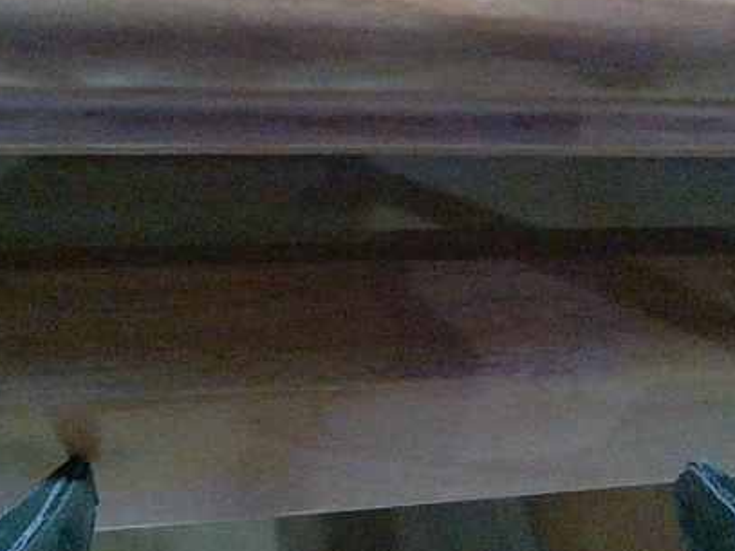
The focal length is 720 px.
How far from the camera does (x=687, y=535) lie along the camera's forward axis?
10.1 centimetres

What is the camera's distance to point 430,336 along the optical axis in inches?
4.04

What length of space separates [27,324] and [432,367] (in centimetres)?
5.5

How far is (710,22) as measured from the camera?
6.4cm

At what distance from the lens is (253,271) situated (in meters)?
0.10

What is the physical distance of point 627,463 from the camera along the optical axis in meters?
0.12

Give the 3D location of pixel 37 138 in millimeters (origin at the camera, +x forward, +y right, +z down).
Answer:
(67, -31, -13)

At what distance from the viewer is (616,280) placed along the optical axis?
116mm

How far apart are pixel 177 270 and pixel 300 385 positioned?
0.02 metres

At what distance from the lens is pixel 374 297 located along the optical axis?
0.10 m

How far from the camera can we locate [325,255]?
0.11 metres

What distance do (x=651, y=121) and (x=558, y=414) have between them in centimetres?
5.2

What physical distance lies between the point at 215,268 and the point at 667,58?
62mm

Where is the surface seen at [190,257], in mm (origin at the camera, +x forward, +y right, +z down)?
(102, -25, -3)

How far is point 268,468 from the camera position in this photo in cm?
10.4

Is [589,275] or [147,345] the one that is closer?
[147,345]

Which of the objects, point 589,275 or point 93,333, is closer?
point 93,333

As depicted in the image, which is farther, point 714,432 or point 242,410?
point 714,432

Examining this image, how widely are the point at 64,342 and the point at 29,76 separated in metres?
0.04

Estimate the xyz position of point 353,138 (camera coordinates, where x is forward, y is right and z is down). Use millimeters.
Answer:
(72, -2, -13)

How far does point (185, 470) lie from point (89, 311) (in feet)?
0.09
